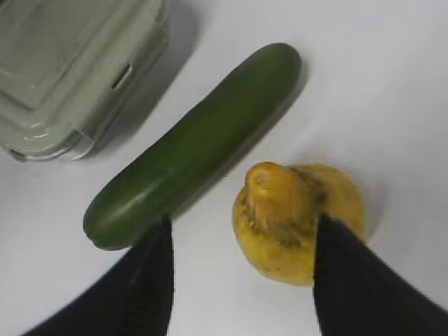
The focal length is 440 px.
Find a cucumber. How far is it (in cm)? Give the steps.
Location: (196, 154)
Edges: (94, 244), (300, 57)
Apparent size = sqrt((300 - 94)^2 + (244 - 57)^2) = 278 px
Real size: about 17.4 cm
Depth = focal length * real size / apparent size = 440 * 17.4 / 278 = 27.5 cm
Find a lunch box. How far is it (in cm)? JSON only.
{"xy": [55, 56], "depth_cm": 27.1}
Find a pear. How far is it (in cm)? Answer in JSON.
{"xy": [297, 220], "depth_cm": 21.2}
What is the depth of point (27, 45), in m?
0.276
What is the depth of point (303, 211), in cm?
21.2
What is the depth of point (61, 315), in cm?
7.5
